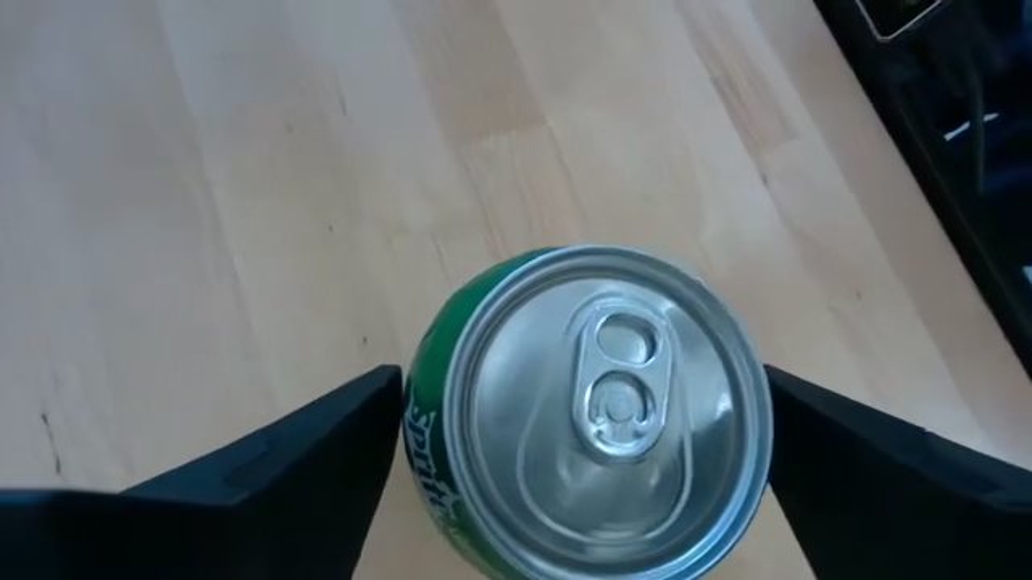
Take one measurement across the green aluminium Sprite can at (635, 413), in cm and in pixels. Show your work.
Actual span ≈ 6.5 cm
Edges: (405, 413), (769, 413)
Span in pixels = 769 − 405 = 364 px
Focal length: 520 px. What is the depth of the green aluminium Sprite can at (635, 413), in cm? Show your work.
Distance = focal length × actual span ÷ span in pixels = 520 × 6.5 ÷ 364 = 9.3 cm
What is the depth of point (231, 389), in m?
0.183
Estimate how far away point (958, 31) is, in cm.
25.3
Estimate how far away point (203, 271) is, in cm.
19.2
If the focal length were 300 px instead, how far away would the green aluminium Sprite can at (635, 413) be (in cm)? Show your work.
Distance = focal length × actual span ÷ span in pixels = 300 × 6.5 ÷ 364 = 5.4 cm
